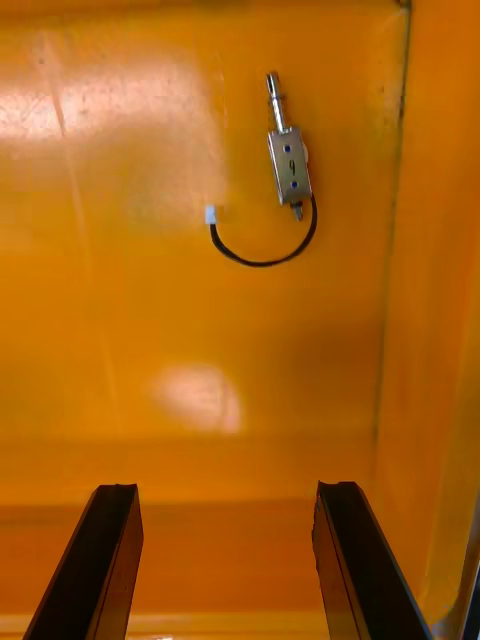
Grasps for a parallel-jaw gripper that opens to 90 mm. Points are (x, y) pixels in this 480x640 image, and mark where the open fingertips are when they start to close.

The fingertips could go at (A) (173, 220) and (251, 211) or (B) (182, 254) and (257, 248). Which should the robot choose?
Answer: A

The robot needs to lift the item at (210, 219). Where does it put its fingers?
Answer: [[177, 229], [250, 218]]

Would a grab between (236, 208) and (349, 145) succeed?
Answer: Yes

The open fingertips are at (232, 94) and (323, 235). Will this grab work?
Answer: Yes

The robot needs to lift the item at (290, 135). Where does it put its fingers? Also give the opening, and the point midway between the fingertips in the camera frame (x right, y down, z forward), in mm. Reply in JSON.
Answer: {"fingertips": [[246, 160], [326, 141]], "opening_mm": 36, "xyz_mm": [25, -71, 175]}

